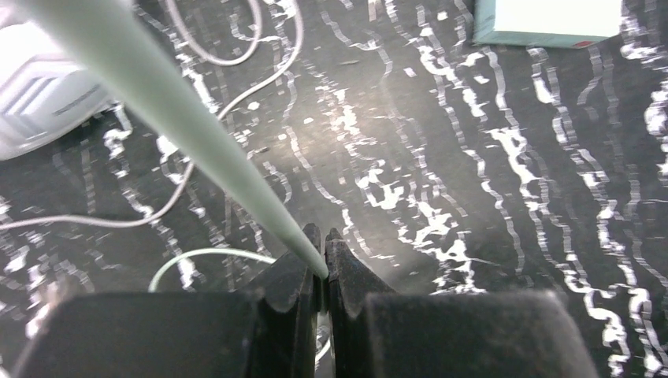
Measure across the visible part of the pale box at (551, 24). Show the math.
Physical size ≈ 12.4 cm
Edge pixels: (474, 24), (621, 24)
Size in pixels = 621 - 474 = 147 px
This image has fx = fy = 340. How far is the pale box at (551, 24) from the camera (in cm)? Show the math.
Distance = focal length * physical size / size in pixels = 340 * 12.4 / 147 = 28.7 cm
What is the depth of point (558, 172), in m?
0.332
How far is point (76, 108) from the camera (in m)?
0.238
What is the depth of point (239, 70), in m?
0.291
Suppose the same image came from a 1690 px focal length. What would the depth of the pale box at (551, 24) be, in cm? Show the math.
Distance = focal length * physical size / size in pixels = 1690 * 12.4 / 147 = 142.6 cm
